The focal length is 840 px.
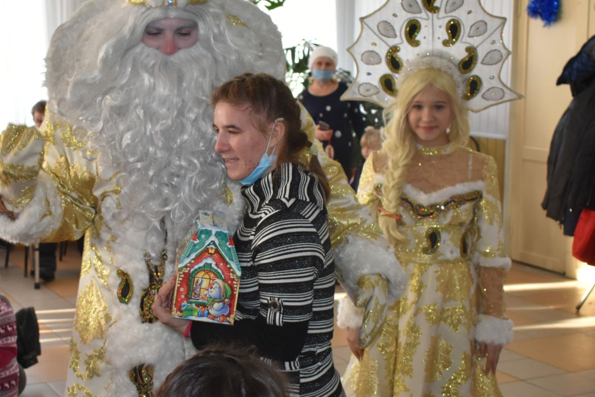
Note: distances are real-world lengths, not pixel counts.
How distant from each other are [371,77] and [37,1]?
6.34 metres

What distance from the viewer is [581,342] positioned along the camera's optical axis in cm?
547

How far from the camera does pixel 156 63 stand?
7.48 feet

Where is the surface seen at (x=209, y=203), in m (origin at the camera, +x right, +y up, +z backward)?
(-0.24, -0.01, -2.24)

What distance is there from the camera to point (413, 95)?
2839 mm

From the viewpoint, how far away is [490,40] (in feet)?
9.81

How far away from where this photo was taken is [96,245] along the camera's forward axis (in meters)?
2.25

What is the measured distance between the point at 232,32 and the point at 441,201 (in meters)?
0.88

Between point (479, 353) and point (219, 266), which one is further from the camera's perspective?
point (479, 353)

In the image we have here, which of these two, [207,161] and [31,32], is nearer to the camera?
[207,161]

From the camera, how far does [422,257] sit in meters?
2.77

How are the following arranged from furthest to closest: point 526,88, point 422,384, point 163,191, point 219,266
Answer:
point 526,88, point 422,384, point 163,191, point 219,266

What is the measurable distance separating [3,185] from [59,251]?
19.3ft

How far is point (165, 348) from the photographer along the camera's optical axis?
215 centimetres

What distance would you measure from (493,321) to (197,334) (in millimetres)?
1251

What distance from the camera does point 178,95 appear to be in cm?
226

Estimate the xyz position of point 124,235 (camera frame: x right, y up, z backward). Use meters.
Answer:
(-0.46, -0.10, -2.20)

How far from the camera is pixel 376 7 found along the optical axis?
31.4 feet

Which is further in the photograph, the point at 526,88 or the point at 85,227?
the point at 526,88

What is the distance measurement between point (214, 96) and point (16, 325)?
68.4 inches

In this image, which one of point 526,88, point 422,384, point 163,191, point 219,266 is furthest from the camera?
point 526,88

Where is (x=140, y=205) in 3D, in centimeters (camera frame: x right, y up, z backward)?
(-42, -2, -220)

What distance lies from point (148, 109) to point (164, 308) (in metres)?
0.58
